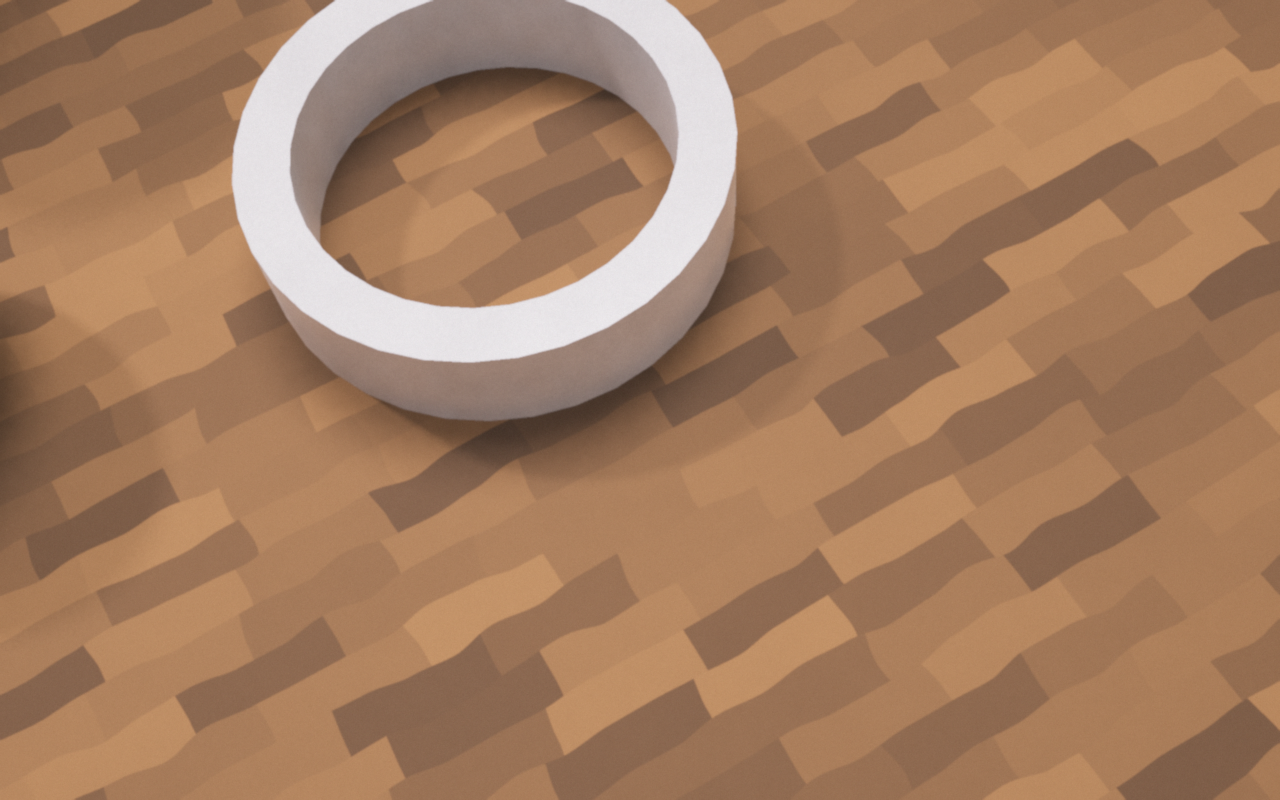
- Depth estimate for the spot at (342,81), please. In centimetres, please.
- ~29.7cm.
- Depth estimate for the spot at (537,323), please. In centimetres, please.
- ~26.0cm.
- Depth estimate for the spot at (906,158), please. In centimetres, please.
- ~30.2cm.
- Depth estimate for the spot at (458,350), please. In centimetres, please.
- ~25.8cm.
- Depth estimate for the spot at (1097,582), please. In centimetres, please.
- ~25.8cm.
